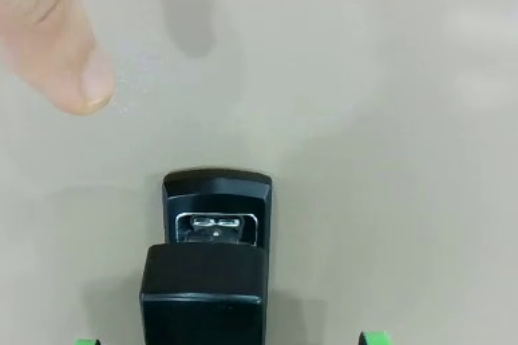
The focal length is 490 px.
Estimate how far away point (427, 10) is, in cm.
12.6
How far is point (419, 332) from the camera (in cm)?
16.7
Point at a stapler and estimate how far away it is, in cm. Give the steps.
Location: (208, 337)
Endpoints: (143, 330), (266, 336)
Size in the image = √((266 - 143)² + (336 - 330)²) = 123 px
Real size ≈ 2.8 cm
Depth = focal length × real size / size in the image = 490 × 2.8 / 123 = 11.2 cm
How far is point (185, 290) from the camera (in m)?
0.102
